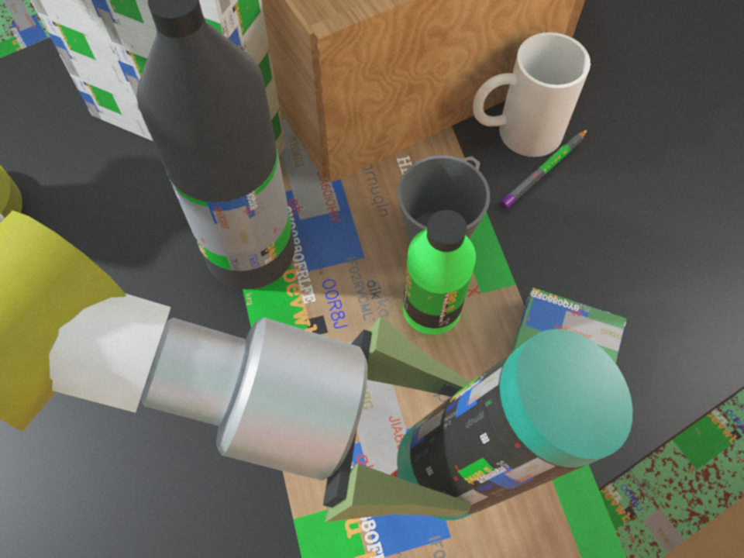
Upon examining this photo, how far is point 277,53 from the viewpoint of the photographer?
68.8 cm

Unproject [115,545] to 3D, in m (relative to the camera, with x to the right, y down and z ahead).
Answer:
(-0.208, 0.217, 0.592)

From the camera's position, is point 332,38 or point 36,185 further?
point 36,185

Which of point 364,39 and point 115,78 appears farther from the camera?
point 115,78

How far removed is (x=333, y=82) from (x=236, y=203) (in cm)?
14.4

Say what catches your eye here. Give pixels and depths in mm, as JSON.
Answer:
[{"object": "pencil", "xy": [542, 170], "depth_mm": 744}, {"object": "cup", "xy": [442, 192], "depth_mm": 705}]

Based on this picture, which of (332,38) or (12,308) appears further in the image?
(332,38)

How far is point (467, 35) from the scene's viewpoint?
2.180ft

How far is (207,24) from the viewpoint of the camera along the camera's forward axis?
45.9 cm

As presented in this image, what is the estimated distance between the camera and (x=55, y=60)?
32.29 inches

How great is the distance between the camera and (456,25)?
0.645 m

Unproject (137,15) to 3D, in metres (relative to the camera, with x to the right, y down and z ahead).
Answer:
(-0.190, -0.213, 0.589)

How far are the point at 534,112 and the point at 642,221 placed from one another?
0.510ft

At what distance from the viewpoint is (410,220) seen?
638 mm

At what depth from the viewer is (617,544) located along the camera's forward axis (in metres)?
0.593

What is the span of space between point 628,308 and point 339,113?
1.071 ft

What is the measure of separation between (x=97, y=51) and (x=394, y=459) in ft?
1.492

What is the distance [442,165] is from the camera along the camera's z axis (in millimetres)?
675
